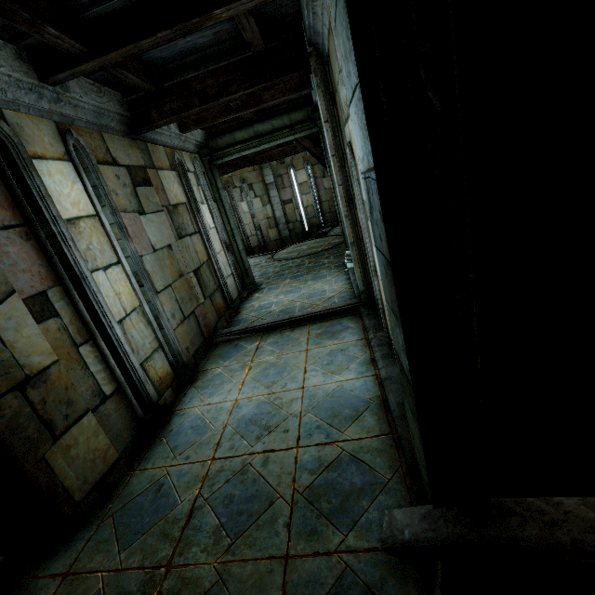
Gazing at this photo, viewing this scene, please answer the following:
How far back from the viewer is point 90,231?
3588 mm

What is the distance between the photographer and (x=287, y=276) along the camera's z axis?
30.5 feet

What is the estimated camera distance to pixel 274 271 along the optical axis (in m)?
10.3

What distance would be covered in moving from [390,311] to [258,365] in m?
3.25

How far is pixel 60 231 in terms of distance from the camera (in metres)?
3.17

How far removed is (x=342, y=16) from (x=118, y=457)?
13.6 ft

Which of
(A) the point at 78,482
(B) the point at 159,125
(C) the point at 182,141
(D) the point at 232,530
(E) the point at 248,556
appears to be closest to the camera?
(E) the point at 248,556

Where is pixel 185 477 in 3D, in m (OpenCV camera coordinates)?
(-1.14, 1.83, 3.02)

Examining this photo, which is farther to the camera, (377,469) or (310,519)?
(377,469)

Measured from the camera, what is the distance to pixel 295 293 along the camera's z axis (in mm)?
7551

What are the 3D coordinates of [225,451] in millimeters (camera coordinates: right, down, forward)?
(-776, 1657, 3203)

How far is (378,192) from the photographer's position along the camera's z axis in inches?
50.5

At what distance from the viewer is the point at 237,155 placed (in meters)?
7.86

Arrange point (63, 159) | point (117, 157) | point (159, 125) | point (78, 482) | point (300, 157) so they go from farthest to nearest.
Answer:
1. point (300, 157)
2. point (159, 125)
3. point (117, 157)
4. point (63, 159)
5. point (78, 482)

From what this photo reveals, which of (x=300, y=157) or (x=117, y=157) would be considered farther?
(x=300, y=157)

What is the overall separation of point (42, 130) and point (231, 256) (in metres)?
4.89

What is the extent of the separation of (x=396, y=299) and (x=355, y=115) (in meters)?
0.90

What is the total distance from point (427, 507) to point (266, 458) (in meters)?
1.55

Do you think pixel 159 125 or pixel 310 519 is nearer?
pixel 310 519

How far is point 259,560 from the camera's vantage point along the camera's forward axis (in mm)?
2139

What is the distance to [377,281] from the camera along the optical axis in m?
3.79

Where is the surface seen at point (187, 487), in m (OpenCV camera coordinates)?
(-1.07, 1.85, 2.90)

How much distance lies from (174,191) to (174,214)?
1.83 feet
